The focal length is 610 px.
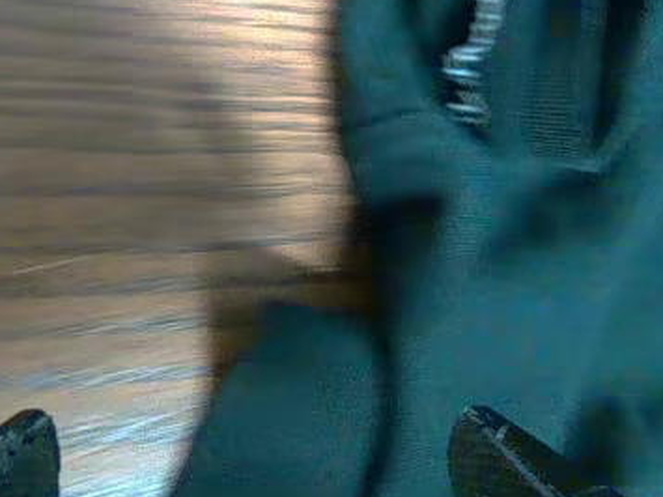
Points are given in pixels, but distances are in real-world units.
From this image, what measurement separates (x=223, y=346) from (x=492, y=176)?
0.09m

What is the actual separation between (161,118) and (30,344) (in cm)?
5.9

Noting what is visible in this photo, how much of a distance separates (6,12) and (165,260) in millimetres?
65

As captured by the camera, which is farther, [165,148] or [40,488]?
[165,148]

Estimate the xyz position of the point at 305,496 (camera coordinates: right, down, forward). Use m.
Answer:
(-0.007, 0.060, 0.149)

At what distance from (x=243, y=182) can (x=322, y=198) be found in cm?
2.2

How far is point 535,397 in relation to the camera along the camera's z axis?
0.19m

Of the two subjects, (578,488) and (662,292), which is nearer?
(578,488)

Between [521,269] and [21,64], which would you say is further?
[521,269]

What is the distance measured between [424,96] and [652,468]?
5.46 inches

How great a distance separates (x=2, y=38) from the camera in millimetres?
121

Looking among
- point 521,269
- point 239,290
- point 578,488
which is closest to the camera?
point 578,488

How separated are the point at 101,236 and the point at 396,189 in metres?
0.08

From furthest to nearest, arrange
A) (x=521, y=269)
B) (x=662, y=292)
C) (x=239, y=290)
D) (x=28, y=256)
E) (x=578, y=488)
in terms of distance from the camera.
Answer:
(x=662, y=292), (x=521, y=269), (x=239, y=290), (x=28, y=256), (x=578, y=488)

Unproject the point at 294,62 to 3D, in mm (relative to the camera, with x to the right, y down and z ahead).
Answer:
(-10, -49, 157)

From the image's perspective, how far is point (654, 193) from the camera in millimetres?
216

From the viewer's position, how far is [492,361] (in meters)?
0.18

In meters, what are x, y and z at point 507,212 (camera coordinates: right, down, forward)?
(0.049, -0.011, 0.180)

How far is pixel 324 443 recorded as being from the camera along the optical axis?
15.2 centimetres

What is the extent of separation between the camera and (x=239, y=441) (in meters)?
0.14

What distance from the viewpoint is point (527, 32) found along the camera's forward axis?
0.17m

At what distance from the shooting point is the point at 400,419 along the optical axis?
0.532 feet

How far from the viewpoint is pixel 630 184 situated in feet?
0.68
